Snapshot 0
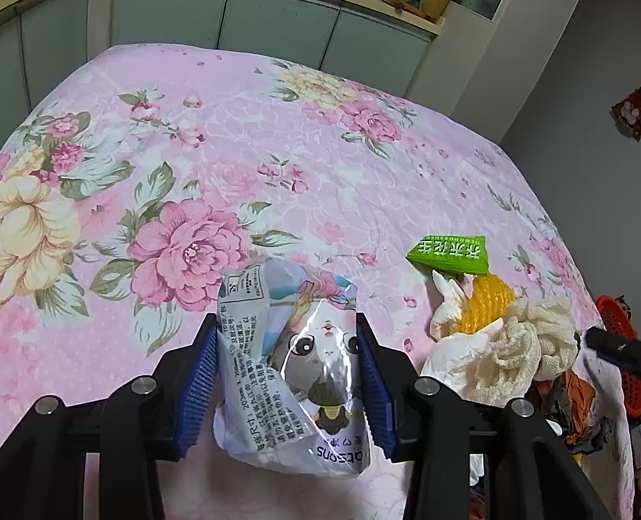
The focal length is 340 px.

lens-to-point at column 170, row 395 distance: 7 cm
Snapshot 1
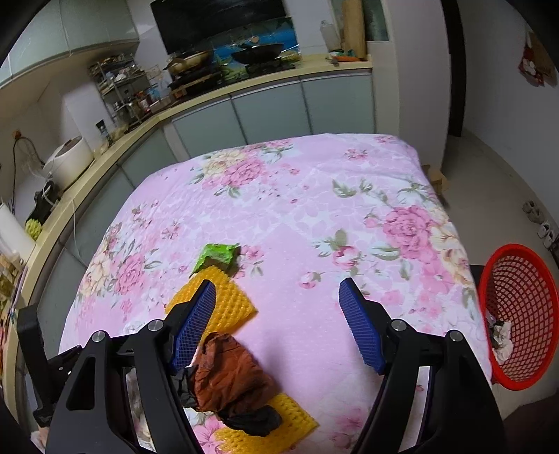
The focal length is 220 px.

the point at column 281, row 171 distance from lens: 36 cm
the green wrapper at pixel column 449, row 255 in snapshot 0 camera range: 23 cm
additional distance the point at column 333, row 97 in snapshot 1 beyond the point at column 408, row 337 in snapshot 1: 88 cm
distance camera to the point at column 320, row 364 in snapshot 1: 16 cm
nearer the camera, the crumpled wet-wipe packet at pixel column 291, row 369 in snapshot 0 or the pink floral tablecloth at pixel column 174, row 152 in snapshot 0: the crumpled wet-wipe packet
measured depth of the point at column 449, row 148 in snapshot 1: 139 cm
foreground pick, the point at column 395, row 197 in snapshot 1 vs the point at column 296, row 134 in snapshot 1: the point at column 395, row 197 in snapshot 1
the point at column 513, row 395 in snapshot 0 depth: 15 cm
